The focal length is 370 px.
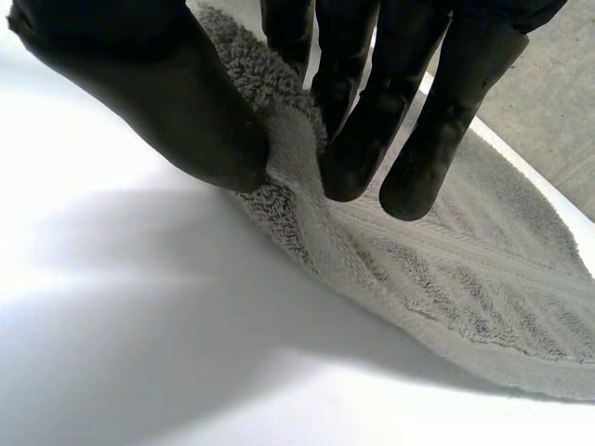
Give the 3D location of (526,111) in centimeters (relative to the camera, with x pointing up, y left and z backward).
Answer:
(19.6, -41.7, -65.1)

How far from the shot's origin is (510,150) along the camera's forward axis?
66.1cm

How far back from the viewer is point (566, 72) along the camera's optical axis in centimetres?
60.6

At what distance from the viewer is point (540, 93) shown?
0.63 meters

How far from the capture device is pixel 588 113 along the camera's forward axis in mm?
585

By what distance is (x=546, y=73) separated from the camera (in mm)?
628

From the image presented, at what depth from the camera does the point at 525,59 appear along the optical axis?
0.65 metres

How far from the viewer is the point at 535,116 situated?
640 millimetres

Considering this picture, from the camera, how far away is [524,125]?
0.65 meters

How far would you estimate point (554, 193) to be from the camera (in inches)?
23.37
